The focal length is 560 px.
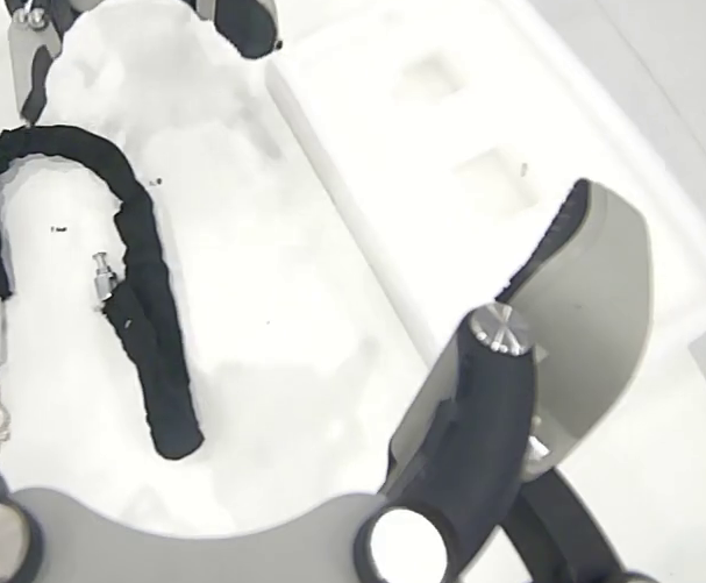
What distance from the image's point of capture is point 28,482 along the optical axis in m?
0.354

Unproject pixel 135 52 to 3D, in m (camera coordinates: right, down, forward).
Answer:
(-0.180, -0.195, 0.412)

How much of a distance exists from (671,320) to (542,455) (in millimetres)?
364

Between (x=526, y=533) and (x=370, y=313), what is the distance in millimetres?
319

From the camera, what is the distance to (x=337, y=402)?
398 mm

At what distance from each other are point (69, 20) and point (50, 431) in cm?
27.0

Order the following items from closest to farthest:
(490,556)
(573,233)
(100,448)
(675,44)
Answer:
(573,233) → (100,448) → (490,556) → (675,44)

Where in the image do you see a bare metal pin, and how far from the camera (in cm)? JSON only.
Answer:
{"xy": [100, 275], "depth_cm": 37.0}

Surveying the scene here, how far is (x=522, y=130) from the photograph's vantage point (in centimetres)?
42.1

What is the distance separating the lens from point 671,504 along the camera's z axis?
0.425m

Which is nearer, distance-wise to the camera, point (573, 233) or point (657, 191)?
point (573, 233)

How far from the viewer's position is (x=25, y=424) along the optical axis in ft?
1.175

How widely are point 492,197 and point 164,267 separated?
0.768 feet

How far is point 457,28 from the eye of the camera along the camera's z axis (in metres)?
0.428

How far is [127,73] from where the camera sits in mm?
408

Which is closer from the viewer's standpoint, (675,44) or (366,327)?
(366,327)

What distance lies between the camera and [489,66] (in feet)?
1.396

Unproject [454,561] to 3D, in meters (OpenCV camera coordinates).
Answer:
(0.010, 0.028, 0.069)
